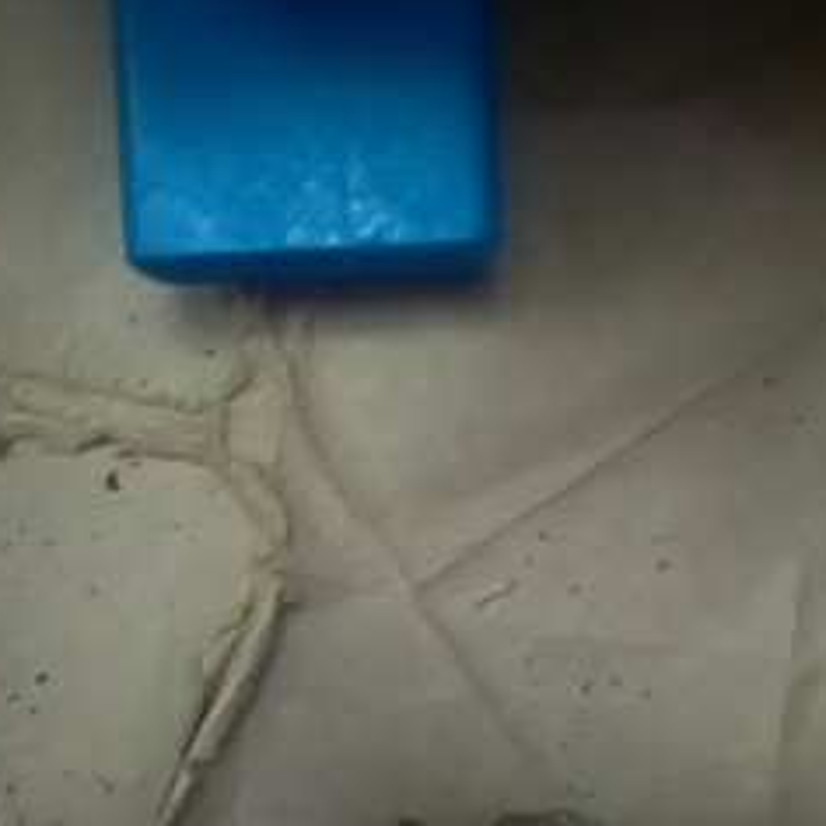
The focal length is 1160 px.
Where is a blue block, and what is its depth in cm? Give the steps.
Pixel: (306, 71)
Endpoints: (116, 69), (490, 51)
Size in the image = sqrt((490 - 116)^2 + (69 - 51)^2) = 374 px
Actual size: about 3.0 cm
Depth = focal length * actual size / size in the image = 1160 * 3.0 / 374 = 9.3 cm
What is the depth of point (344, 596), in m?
0.112
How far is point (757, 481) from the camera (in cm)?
11.6
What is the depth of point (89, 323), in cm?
11.0
